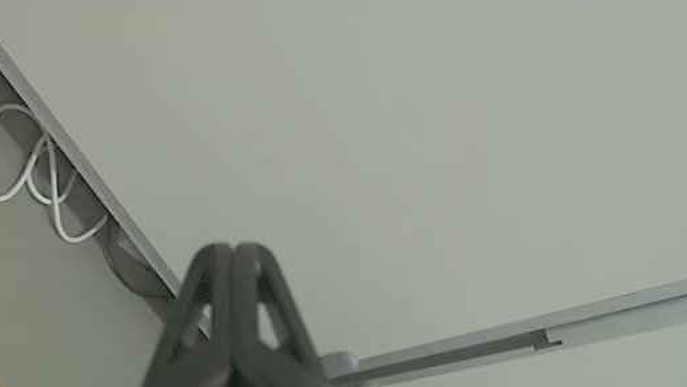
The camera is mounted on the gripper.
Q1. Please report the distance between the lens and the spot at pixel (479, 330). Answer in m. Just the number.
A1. 0.890

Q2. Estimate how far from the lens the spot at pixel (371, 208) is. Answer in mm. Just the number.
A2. 777

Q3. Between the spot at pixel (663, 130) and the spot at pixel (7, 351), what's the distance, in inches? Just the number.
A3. 28.1

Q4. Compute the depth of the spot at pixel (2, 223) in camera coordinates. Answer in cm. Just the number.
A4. 67.7

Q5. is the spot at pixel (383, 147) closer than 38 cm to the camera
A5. no

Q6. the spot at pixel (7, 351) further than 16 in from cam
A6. yes

